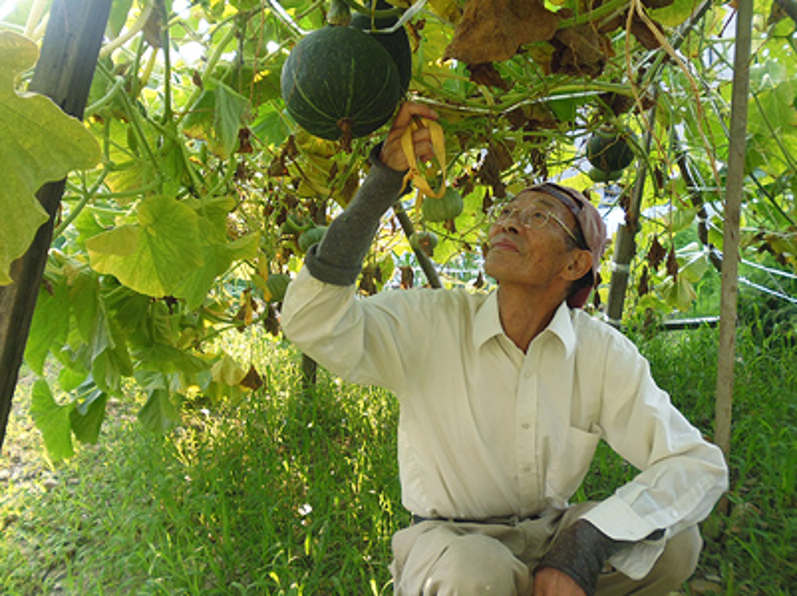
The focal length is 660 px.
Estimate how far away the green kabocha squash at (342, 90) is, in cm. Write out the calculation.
Opposite edges: (280, 89), (403, 89)
Physical size ≈ 17.2 cm
Size in the image = 403 - 280 = 123 px
Distance from the camera = focal length · physical size / size in the image = 660 · 17.2 / 123 = 92.3 cm
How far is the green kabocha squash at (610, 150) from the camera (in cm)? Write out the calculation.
Opposite edges: (585, 152), (634, 153)
Physical size ≈ 16.2 cm
Size in the image = √((634 - 585)² + (153 - 152)²) = 49 px
Distance from the camera = focal length · physical size / size in the image = 660 · 16.2 / 49 = 218.2 cm
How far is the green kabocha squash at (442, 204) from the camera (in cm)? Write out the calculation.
Opposite edges: (421, 204), (463, 204)
Physical size ≈ 11.8 cm
Size in the image = 463 - 421 = 42 px
Distance from the camera = focal length · physical size / size in the image = 660 · 11.8 / 42 = 185.4 cm
